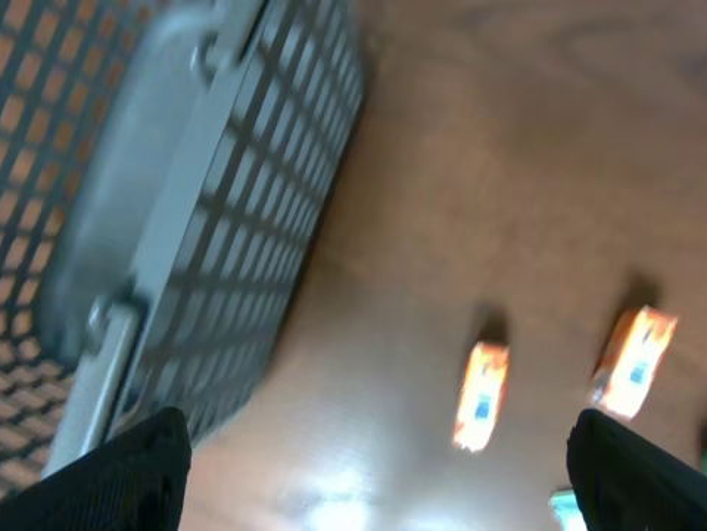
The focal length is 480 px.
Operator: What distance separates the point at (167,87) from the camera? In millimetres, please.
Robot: 478 mm from the camera.
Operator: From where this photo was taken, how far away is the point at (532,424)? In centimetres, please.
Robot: Looks like 39.2 cm.
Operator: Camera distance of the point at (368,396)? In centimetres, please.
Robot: About 42.4 cm from the camera.
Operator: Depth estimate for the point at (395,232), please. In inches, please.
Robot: The depth is 17.0 in.
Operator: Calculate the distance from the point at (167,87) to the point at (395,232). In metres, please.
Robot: It's about 0.268 m.
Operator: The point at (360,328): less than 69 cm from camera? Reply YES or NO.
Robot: YES
